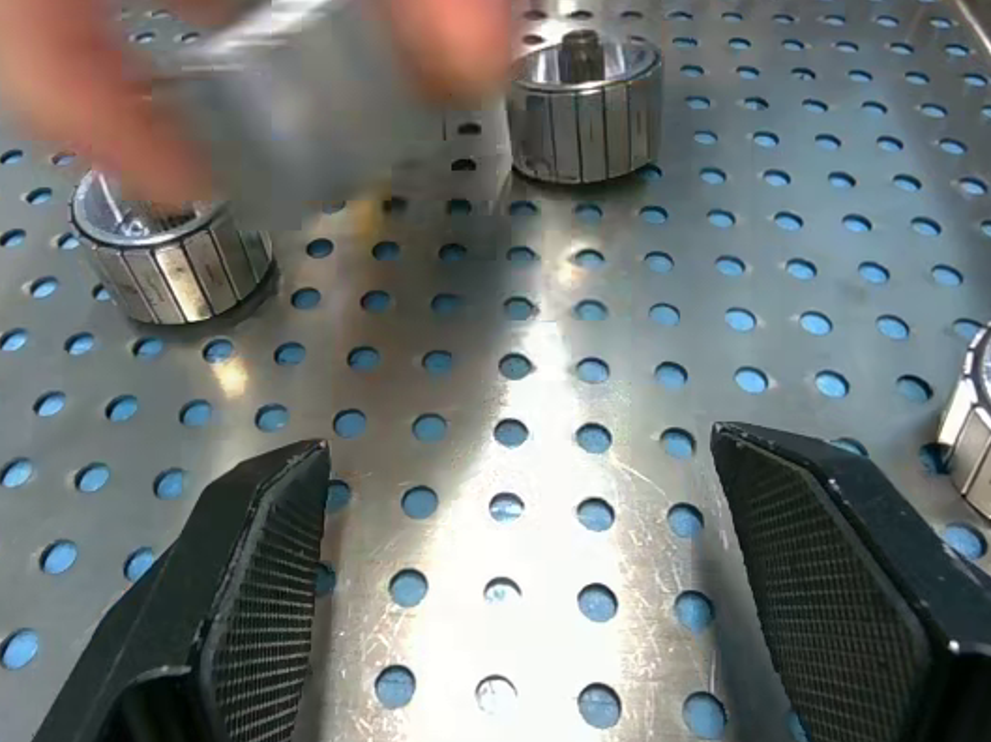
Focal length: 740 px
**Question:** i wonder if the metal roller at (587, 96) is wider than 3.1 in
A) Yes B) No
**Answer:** B

